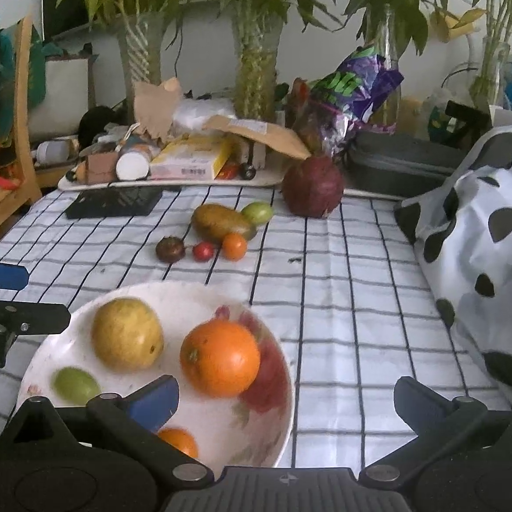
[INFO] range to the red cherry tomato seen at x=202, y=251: 12.9 in
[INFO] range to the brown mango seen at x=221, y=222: 13.3 in
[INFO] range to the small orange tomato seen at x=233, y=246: 12.8 in
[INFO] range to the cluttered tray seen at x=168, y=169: 18.0 in
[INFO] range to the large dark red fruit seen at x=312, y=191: 14.4 in
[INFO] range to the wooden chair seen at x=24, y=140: 24.3 in
